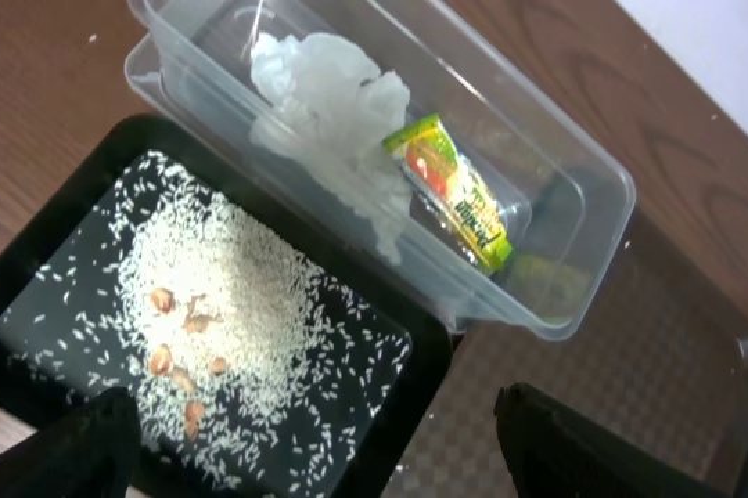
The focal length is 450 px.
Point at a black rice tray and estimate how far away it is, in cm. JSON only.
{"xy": [276, 354], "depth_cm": 31.9}
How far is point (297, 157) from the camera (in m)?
0.272
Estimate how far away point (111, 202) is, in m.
0.302
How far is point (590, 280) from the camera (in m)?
0.284
